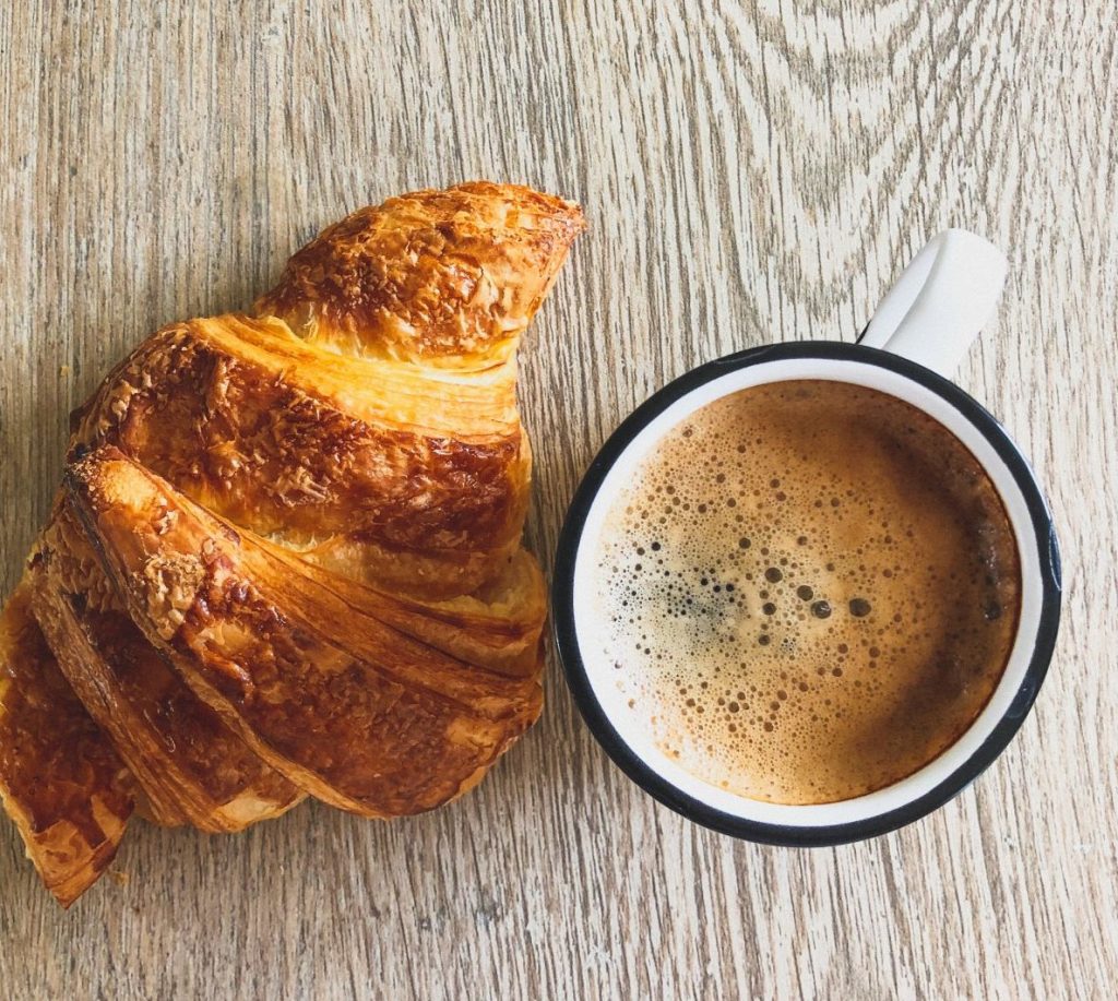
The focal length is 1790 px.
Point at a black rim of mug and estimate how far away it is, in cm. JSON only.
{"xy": [663, 784], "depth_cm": 30.2}
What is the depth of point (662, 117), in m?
0.359
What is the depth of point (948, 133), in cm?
35.9
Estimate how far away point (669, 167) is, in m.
0.358
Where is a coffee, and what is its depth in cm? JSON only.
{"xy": [807, 592], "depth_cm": 31.2}
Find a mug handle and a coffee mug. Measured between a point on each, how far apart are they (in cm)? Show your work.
Mug handle: pixel (940, 301), depth ≈ 30.5 cm
Coffee mug: pixel (870, 364), depth ≈ 29.5 cm
Gap in the image plane ≈ 1.8 cm
Depth gap = 30.5 − 29.5 = 1.0 cm
Distance = √(gap in the image plane² + depth gap²) = √(1.8² + 1.0²) = 2.1 cm
